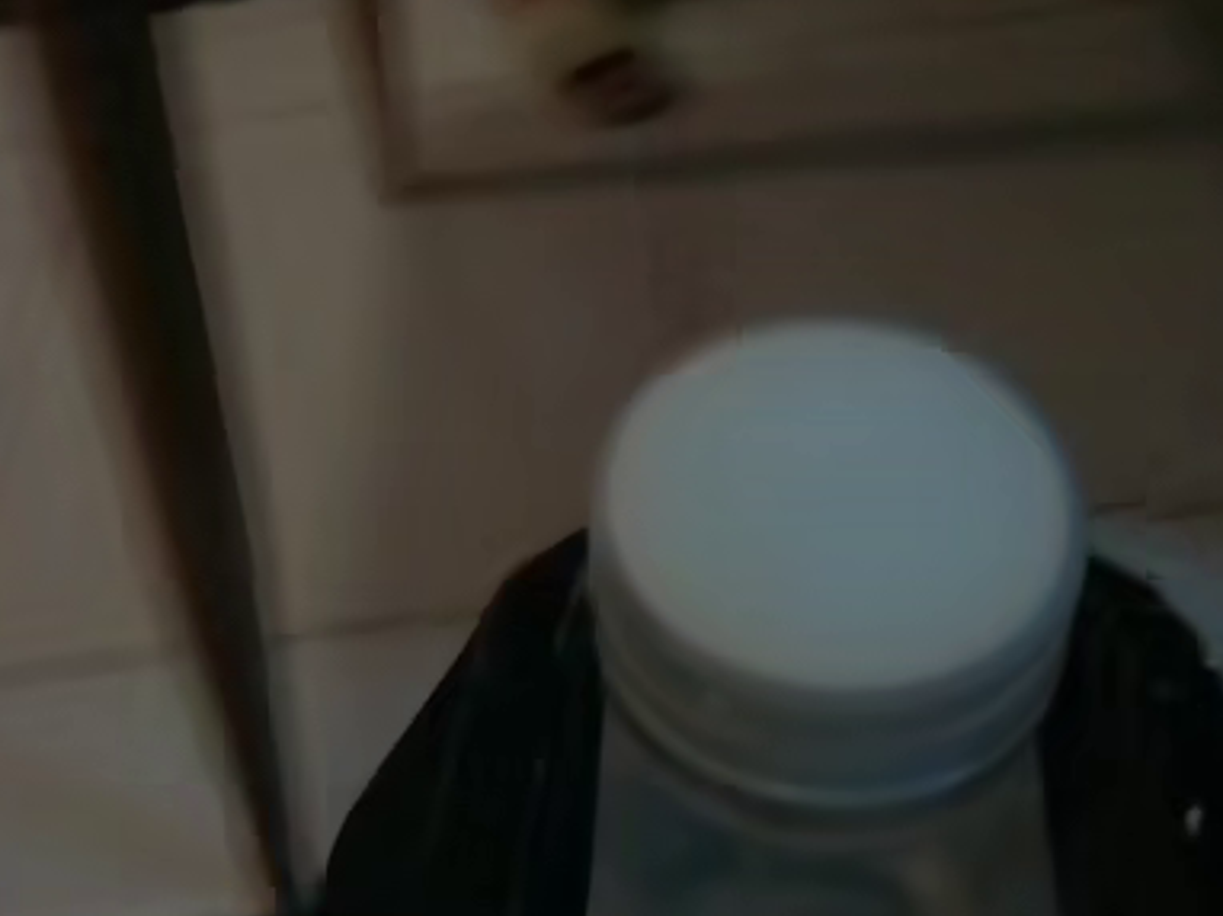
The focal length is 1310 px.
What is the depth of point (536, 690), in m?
0.078
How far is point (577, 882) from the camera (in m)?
0.071
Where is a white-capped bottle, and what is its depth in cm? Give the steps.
Position in the image: (834, 610)
Endpoints: (609, 705), (1041, 714)
Size in the image = √((1041 − 609)² + (714 − 705)²) = 432 px
Physical size ≈ 2.6 cm
Distance = focal length × physical size / size in the image = 1310 × 2.6 / 432 = 7.9 cm
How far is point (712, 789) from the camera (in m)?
0.077
